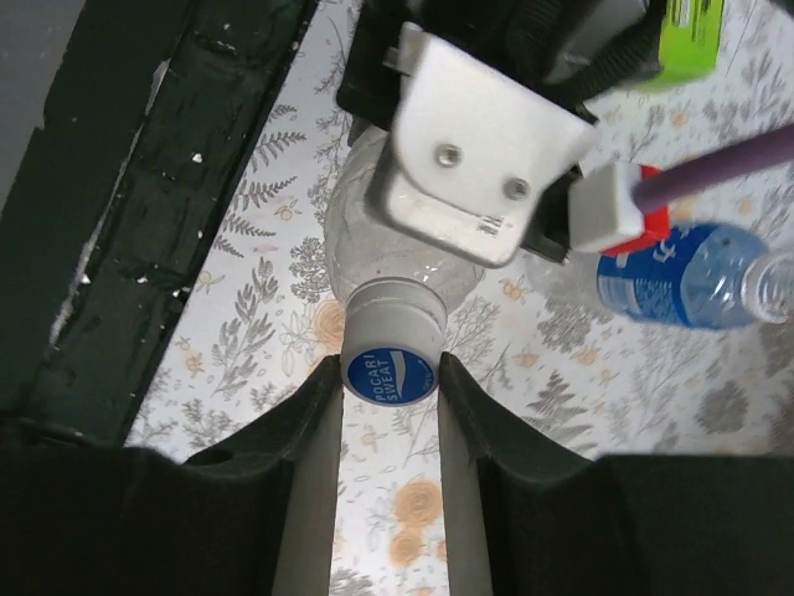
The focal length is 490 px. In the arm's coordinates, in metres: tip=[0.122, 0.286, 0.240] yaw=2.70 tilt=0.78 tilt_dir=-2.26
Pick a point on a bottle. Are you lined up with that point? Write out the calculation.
Bottle: at (398, 284)
Spot straight below the gripper: (392, 366)
Error right in the image ≈ 0.001 m
Error up in the image ≈ 0.025 m
Image right, in the arm's axes = (cos(yaw), sin(yaw)) = (cos(2.70), sin(2.70)) = (-0.904, 0.427)
Image up, in the arm's axes = (-sin(yaw), cos(yaw)) = (-0.427, -0.904)
Move = error right × image right + error up × image up = 0.001 × (-0.904, 0.427) + 0.025 × (-0.427, -0.904) = (-0.012, -0.022) m
New position = tip + move = (0.122, 0.286) + (-0.012, -0.022) = (0.110, 0.264) m
Distance to move = √((-0.012)² + (-0.022)²) = 0.025 m
Lined up (within 0.02 m)? 0.025 ≥ 0.02, so no
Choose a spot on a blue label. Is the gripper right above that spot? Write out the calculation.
Blue label: at (387, 375)
Spot straight below the gripper: (392, 366)
Error right in the image ≈ -0.004 m
Error up in the image ≈ 0.001 m
Image right, in the arm's axes = (cos(yaw), sin(yaw)) = (cos(2.70), sin(2.70)) = (-0.904, 0.427)
Image up, in the arm's axes = (-sin(yaw), cos(yaw)) = (-0.427, -0.904)
Move = error right × image right + error up × image up = -0.004 × (-0.904, 0.427) + 0.001 × (-0.427, -0.904) = (0.003, -0.003) m
New position = tip + move = (0.122, 0.286) + (0.003, -0.003) = (0.125, 0.283) m
Distance to move = √(0.003² + (-0.003)²) = 0.004 m
Lined up (within 0.02 m)? 0.004 < 0.02, so yes
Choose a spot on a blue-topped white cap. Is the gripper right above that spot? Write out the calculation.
Blue-topped white cap: at (395, 323)
Spot straight below the gripper: (392, 366)
Error right in the image ≈ -0.002 m
Error up in the image ≈ 0.016 m
Image right, in the arm's axes = (cos(yaw), sin(yaw)) = (cos(2.70), sin(2.70)) = (-0.904, 0.427)
Image up, in the arm's axes = (-sin(yaw), cos(yaw)) = (-0.427, -0.904)
Move = error right × image right + error up × image up = -0.002 × (-0.904, 0.427) + 0.016 × (-0.427, -0.904) = (-0.005, -0.015) m
New position = tip + move = (0.122, 0.286) + (-0.005, -0.015) = (0.117, 0.271) m
Distance to move = √((-0.005)² + (-0.015)²) = 0.016 m
Lined up (within 0.02 m)? 0.016 < 0.02, so yes
